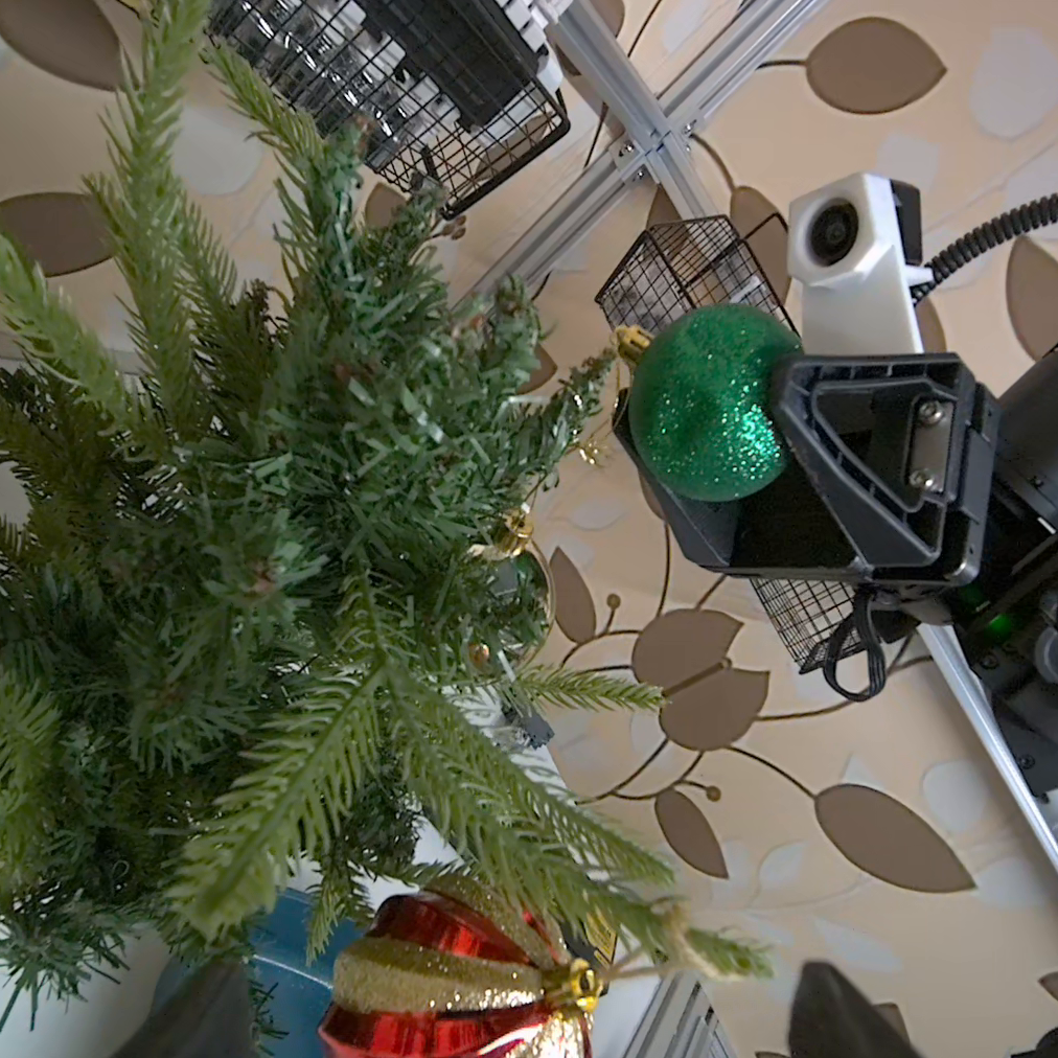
The green glitter bauble is approximately 5 centimetres in width.
